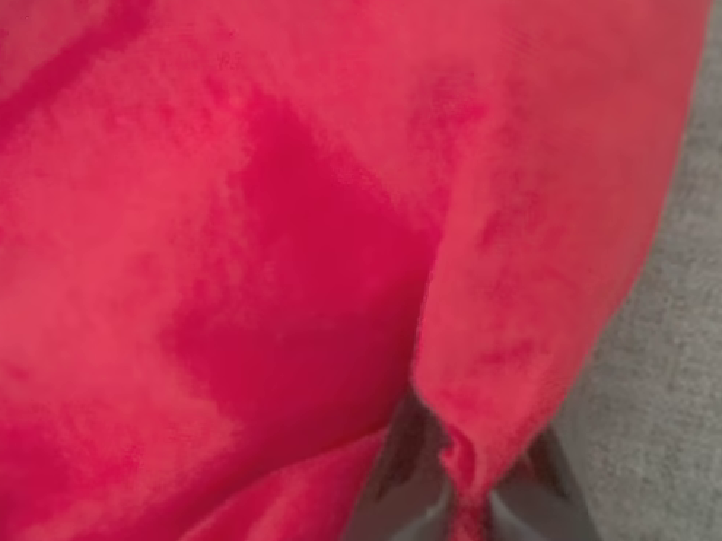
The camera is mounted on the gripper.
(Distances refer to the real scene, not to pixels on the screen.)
- how far the point at [690, 199] from the point at [683, 407]
- about 0.027 m
- how far the point at [696, 438] from the point at [681, 391]
- about 0.006 m
- Need depth of the point at [681, 391] from the camera.
- about 0.084 m
- Distance of the point at [683, 407] from the lens?
- about 0.084 m
